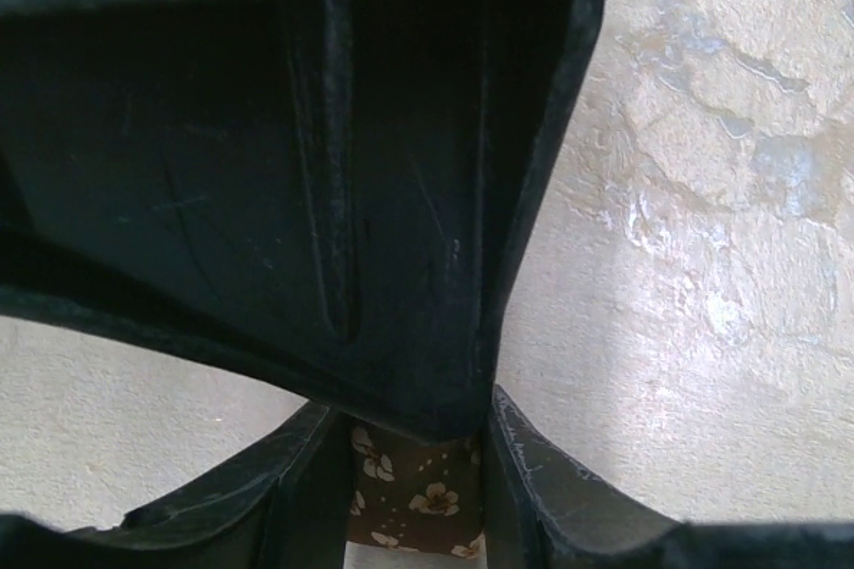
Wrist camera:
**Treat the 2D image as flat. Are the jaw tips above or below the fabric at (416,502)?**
above

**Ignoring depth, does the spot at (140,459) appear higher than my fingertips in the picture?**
no

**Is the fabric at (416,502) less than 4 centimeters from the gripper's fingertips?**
yes

